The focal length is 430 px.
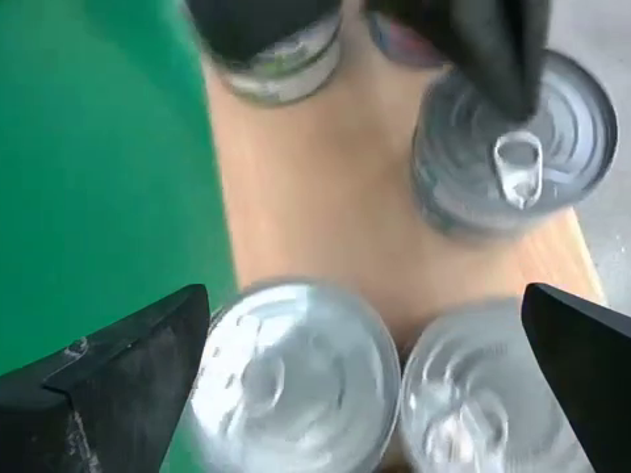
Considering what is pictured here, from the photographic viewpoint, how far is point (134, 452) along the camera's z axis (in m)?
0.075

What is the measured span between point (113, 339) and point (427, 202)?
17.7 centimetres

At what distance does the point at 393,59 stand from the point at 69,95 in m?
0.379

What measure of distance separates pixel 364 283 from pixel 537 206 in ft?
0.324

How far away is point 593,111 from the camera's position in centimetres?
18.8

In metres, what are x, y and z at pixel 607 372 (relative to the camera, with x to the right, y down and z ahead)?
(0.055, 0.025, 0.076)

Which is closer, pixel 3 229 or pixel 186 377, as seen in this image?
pixel 186 377

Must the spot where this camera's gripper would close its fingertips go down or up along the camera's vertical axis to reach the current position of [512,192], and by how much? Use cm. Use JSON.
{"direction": "up", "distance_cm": 3.8}

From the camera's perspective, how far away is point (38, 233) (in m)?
0.433

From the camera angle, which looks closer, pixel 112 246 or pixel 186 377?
pixel 186 377

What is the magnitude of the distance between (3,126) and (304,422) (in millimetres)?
483

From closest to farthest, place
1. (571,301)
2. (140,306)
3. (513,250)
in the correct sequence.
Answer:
(571,301), (513,250), (140,306)

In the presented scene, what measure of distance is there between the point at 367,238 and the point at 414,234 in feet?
0.090

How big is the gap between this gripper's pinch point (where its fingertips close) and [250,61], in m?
0.078

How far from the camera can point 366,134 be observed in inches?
10.25

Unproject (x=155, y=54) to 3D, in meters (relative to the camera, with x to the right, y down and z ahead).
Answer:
(-0.174, -0.199, 0.475)

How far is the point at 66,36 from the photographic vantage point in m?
0.493

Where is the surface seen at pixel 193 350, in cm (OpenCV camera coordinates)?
(-2.7, 2.6, 9.7)

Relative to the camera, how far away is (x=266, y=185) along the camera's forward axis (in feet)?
0.854

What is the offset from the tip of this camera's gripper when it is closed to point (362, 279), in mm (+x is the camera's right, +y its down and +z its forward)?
(10, 5, 132)

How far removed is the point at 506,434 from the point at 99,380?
15.7cm

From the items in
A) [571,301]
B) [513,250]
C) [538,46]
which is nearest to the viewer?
[571,301]

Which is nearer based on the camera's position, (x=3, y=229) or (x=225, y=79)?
(x=225, y=79)

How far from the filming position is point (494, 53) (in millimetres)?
152

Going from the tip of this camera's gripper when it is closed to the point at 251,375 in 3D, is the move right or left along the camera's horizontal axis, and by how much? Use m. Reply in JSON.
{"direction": "left", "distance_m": 0.043}

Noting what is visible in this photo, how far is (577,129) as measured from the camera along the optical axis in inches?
7.36

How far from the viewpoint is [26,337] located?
409 mm
